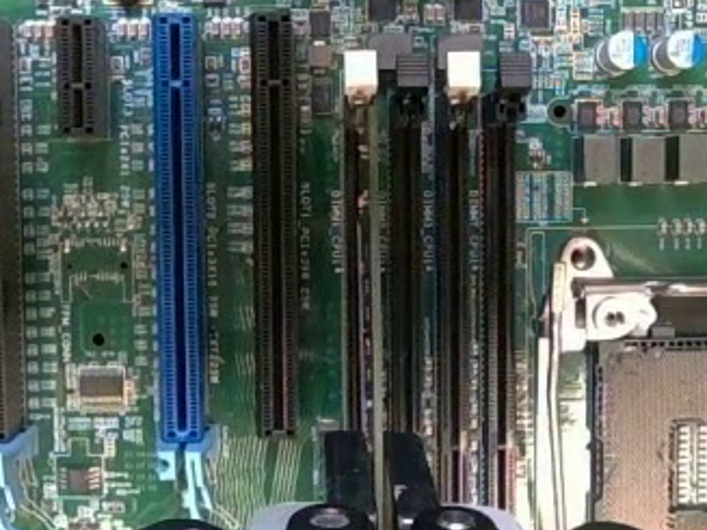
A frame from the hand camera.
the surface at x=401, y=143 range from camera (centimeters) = 18.4
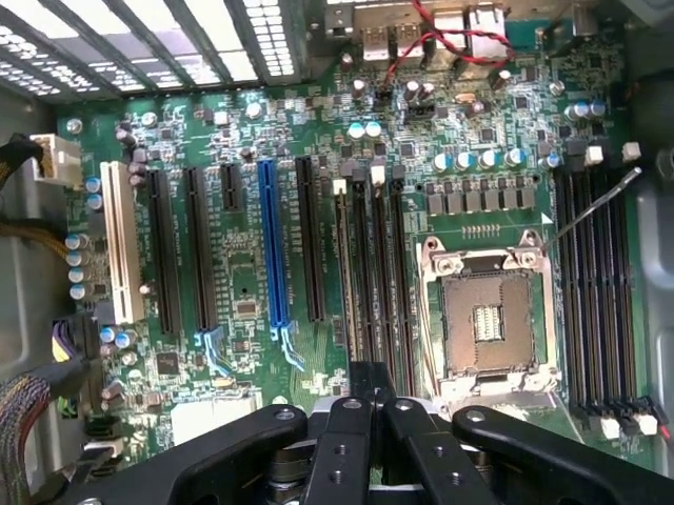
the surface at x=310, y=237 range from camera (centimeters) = 22.3
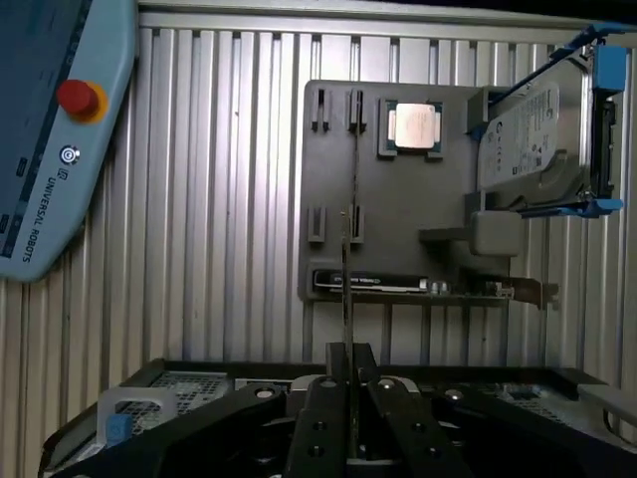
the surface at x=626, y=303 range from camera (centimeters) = 39.9
